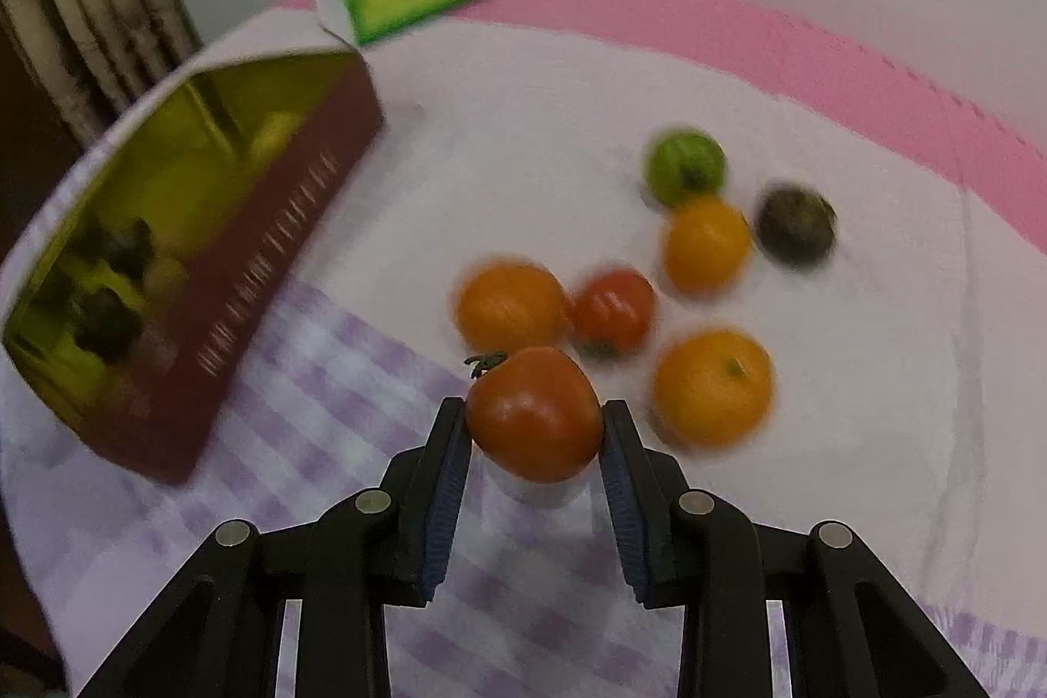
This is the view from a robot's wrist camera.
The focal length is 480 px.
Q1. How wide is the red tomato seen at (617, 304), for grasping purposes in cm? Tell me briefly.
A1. Around 2.8 cm across.

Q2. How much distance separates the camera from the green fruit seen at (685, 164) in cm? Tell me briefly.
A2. 18.6 cm or so.

